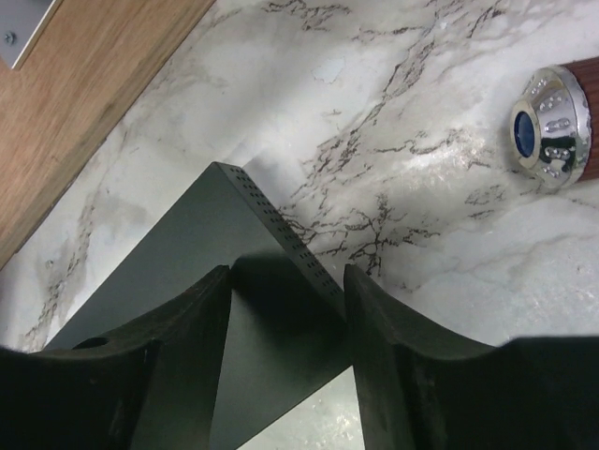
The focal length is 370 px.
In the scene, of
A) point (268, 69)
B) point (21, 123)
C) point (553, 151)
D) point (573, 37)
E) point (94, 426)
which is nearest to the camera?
point (94, 426)

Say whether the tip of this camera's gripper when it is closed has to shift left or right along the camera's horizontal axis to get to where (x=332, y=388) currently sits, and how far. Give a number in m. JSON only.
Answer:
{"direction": "right", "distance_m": 0.020}

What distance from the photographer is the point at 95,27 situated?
18.8 centimetres

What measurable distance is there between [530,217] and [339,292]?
7.9cm

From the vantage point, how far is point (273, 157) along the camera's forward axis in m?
0.17

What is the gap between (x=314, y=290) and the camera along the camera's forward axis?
139mm

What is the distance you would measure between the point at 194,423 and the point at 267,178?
10.8 cm

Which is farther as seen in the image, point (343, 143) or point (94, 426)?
point (343, 143)

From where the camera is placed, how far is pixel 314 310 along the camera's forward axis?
14.0 cm

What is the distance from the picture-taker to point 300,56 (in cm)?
16.6

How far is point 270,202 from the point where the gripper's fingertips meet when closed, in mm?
38

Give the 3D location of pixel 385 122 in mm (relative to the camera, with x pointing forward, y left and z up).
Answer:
(155, -35, 44)

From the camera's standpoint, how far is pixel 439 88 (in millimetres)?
147

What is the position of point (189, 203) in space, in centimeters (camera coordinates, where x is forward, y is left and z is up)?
(15.7, 4.8, 1.0)

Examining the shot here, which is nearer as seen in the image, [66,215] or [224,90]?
[224,90]

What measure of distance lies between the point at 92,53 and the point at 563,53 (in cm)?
21.5

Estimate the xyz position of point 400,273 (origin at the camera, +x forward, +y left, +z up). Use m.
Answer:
(0.155, -0.041, -0.020)

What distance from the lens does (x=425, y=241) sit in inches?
5.96

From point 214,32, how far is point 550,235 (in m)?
0.17

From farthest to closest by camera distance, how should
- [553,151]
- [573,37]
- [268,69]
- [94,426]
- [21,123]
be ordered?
1. [21,123]
2. [268,69]
3. [573,37]
4. [553,151]
5. [94,426]

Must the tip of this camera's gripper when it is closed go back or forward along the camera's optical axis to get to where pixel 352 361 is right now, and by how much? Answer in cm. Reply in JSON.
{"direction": "back", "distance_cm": 2.3}

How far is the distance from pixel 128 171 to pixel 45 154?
5.0cm

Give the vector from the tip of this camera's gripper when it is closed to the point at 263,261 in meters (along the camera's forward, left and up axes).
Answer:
(-0.003, 0.009, 0.006)

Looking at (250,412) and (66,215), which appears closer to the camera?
(250,412)

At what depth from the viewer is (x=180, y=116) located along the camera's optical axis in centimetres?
18.9

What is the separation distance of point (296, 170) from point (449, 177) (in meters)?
0.07

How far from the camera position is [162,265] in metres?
0.16
